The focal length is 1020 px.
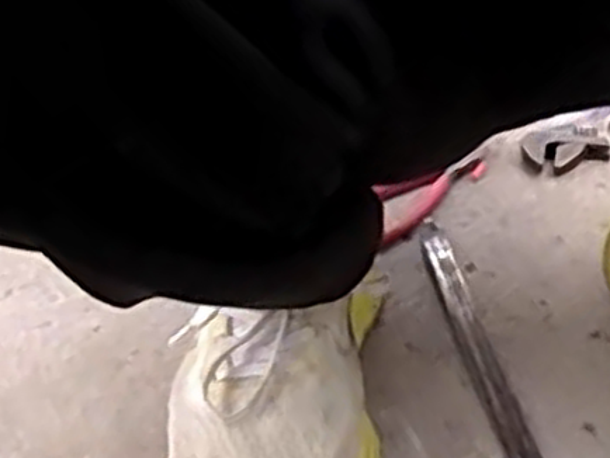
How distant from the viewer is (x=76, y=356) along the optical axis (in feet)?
2.077

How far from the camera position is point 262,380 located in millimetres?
503

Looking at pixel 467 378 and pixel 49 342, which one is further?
pixel 49 342

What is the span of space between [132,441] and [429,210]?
28.7 cm

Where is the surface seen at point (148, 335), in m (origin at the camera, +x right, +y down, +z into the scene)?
(-0.099, 0.067, 0.649)

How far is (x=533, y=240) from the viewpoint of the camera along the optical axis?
2.268 feet

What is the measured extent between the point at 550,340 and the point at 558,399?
0.052 metres

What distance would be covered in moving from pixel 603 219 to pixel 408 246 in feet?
0.459

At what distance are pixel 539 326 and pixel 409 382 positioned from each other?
3.55 inches

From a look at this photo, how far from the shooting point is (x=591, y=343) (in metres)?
0.591

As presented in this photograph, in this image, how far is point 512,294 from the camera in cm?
64.3

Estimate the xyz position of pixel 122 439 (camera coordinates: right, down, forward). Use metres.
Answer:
(-0.100, 0.115, 0.562)

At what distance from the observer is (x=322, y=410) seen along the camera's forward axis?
494mm

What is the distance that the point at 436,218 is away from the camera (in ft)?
2.342

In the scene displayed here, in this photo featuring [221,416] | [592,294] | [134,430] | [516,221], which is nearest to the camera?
[221,416]

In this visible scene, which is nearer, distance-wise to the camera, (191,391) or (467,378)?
(191,391)

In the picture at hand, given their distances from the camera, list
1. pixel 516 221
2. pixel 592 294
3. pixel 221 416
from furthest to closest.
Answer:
pixel 516 221
pixel 592 294
pixel 221 416

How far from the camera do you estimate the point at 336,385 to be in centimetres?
50.7

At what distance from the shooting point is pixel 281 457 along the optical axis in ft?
1.567

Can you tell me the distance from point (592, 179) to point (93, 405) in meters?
0.392

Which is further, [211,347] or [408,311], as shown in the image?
[408,311]

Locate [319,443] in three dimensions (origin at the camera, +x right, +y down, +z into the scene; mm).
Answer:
(7, 102, 482)
